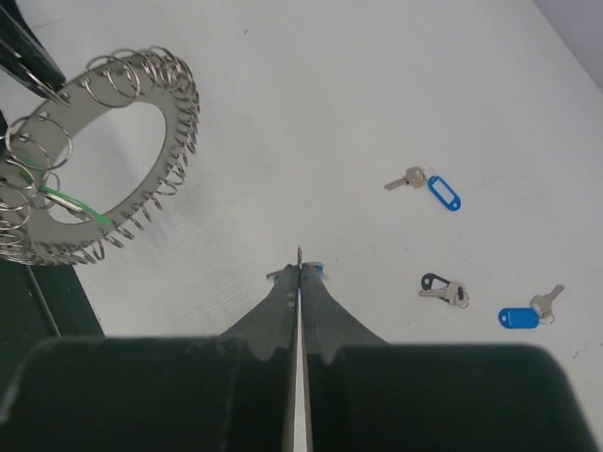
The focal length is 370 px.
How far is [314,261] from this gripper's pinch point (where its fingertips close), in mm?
229

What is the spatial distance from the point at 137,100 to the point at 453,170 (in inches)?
14.48

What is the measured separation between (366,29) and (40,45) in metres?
0.420

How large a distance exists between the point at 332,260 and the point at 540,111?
1.188 feet

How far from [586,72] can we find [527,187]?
0.762 ft

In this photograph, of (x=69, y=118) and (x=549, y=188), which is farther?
(x=549, y=188)

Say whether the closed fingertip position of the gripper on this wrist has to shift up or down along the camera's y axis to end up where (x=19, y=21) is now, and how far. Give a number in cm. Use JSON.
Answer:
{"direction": "up", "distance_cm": 9.4}

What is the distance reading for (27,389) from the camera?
1.22 inches

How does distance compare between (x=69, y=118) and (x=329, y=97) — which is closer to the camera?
(x=69, y=118)

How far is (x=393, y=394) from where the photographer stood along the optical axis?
31 mm

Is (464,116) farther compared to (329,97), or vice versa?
(464,116)

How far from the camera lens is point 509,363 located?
3.2 cm

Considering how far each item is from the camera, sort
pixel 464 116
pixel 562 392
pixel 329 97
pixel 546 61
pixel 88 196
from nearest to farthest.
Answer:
pixel 562 392 < pixel 88 196 < pixel 329 97 < pixel 464 116 < pixel 546 61

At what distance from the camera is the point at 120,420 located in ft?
0.097

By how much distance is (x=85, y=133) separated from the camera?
37.0 centimetres

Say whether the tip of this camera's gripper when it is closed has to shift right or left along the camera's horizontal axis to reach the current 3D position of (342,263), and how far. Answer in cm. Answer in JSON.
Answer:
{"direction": "right", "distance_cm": 4.3}

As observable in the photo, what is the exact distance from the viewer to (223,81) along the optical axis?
0.413 m

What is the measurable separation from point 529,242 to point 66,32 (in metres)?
0.573

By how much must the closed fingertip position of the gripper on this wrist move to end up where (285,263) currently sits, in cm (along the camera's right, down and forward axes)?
(-1.6, 1.5, 22.2)

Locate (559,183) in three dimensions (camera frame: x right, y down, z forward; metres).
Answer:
(0.326, -0.061, 0.462)

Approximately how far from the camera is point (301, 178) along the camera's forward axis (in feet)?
1.308

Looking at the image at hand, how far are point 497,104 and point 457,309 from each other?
0.278m

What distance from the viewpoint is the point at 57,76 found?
0.147 metres

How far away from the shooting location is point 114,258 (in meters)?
0.344

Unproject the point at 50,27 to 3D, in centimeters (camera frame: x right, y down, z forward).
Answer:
(-27.2, -21.9, 39.2)

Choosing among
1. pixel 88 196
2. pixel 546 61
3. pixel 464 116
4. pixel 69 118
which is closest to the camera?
pixel 69 118

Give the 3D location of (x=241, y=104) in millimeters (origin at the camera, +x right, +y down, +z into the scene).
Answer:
(-68, -141, 409)
